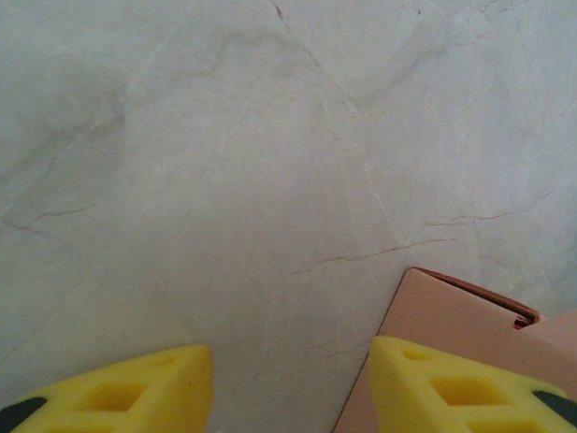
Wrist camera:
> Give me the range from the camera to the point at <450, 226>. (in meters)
0.13 meters
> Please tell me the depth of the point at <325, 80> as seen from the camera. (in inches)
4 inches
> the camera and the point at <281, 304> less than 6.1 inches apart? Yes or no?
Yes
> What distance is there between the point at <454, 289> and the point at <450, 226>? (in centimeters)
3 centimeters
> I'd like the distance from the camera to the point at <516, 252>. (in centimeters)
16 centimeters
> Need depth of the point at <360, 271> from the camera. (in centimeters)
11 centimeters
